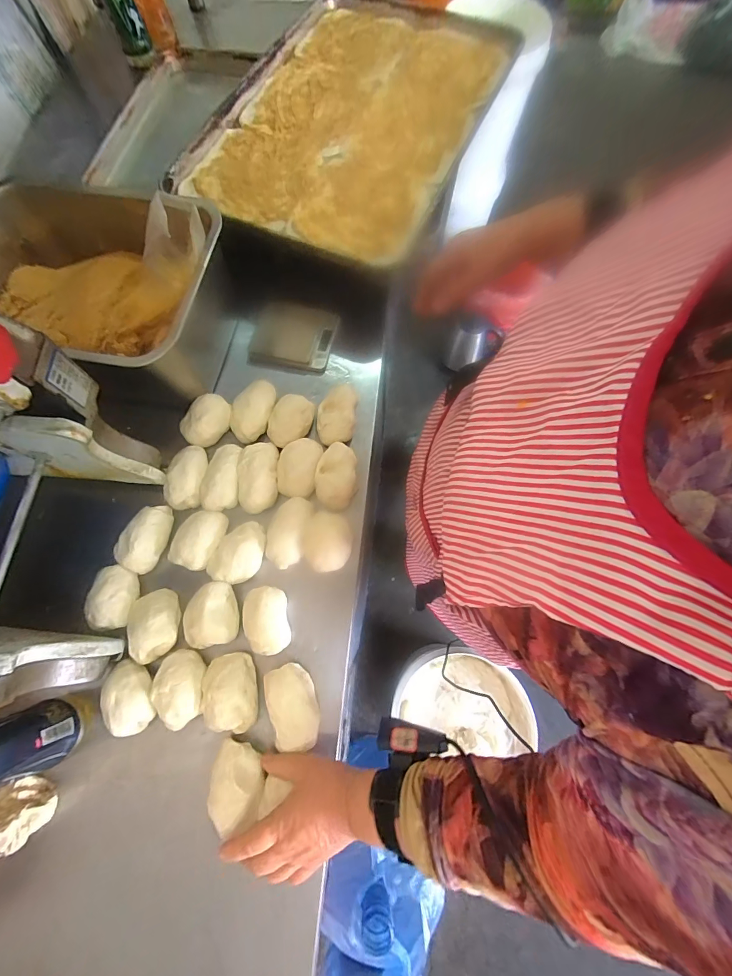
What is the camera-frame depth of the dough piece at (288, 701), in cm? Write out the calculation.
Edge pixels: (282, 665), (303, 751)
True span across the line of sight ≈ 10.1 cm
Span in the image = sqrt((303 - 282)^2 + (751 - 665)^2) = 89 px
Focal length ≈ 370 px
Depth = focal length * true span / span in the image = 370 * 10.1 / 89 = 42.0 cm
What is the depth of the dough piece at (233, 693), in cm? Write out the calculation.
Edge pixels: (233, 652), (233, 735)
True span across the line of sight ≈ 9.6 cm
Span in the image = 735 - 652 = 83 px
Depth = focal length * true span / span in the image = 370 * 9.6 / 83 = 42.8 cm
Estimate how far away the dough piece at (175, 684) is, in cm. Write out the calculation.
Edge pixels: (183, 648), (172, 731)
True span across the line of sight ≈ 9.9 cm
Span in the image = sqrt((183 - 172)^2 + (731 - 648)^2) = 84 px
Depth = focal length * true span / span in the image = 370 * 9.9 / 84 = 43.6 cm
